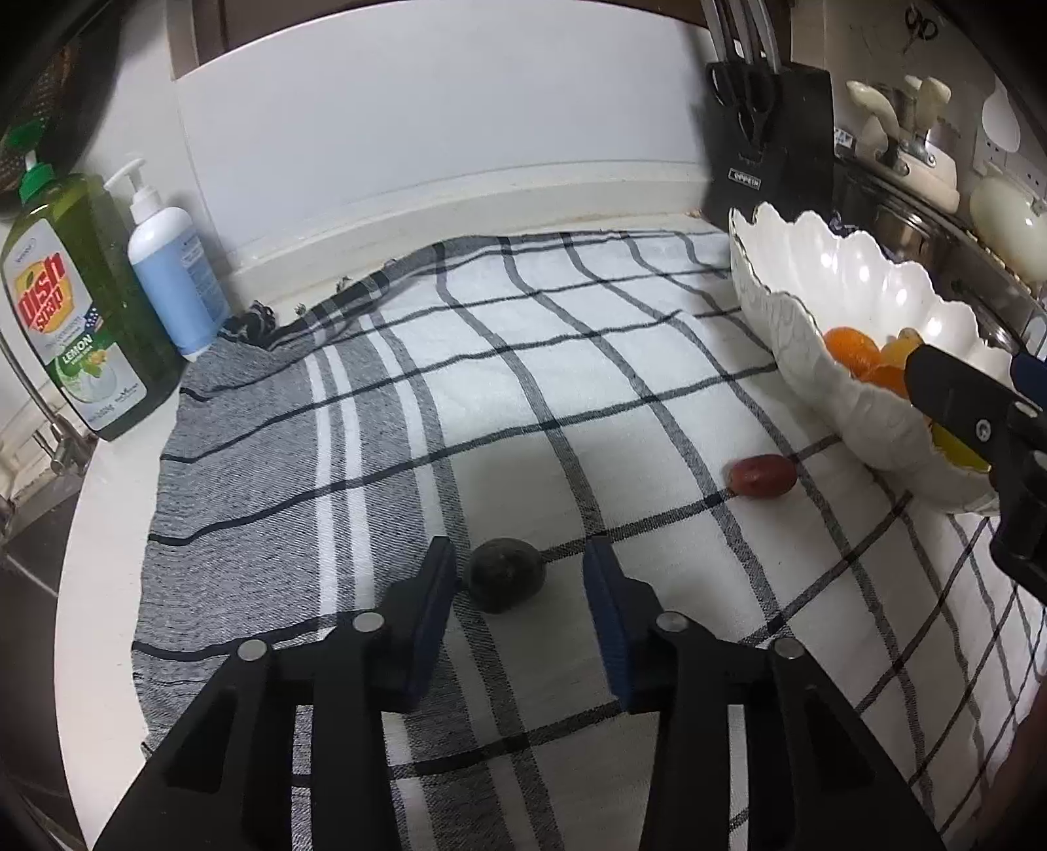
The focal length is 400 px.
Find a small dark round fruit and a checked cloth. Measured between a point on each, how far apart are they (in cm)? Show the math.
Small dark round fruit: pixel (503, 574), depth ≈ 12.5 cm
Checked cloth: pixel (550, 391), depth ≈ 20.4 cm
Gap in the image plane ≈ 7.2 cm
Depth gap = 20.4 - 12.5 = 7.9 cm
Straight-line distance = sqrt(gap in the image plane^2 + depth gap^2) = sqrt(7.2^2 + 7.9^2) = 10.7 cm
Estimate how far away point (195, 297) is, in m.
0.22
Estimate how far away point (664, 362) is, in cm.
21.5
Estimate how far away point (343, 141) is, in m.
0.24
